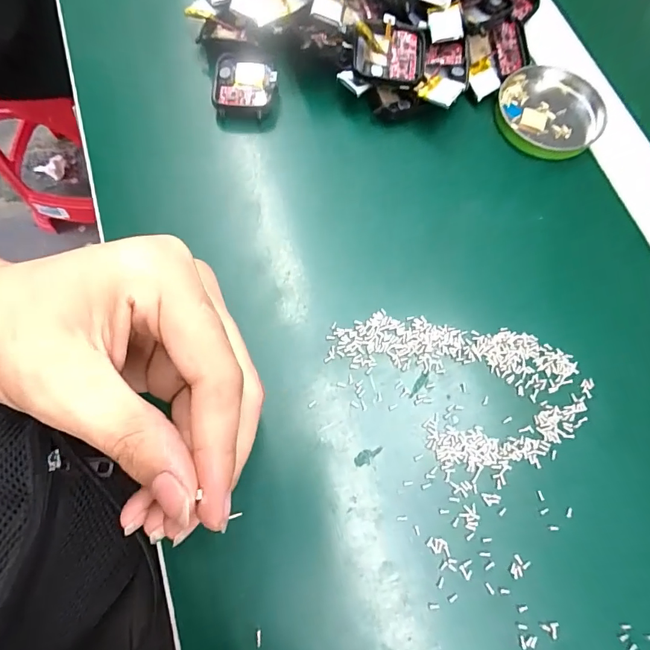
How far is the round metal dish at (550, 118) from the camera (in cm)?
26.6
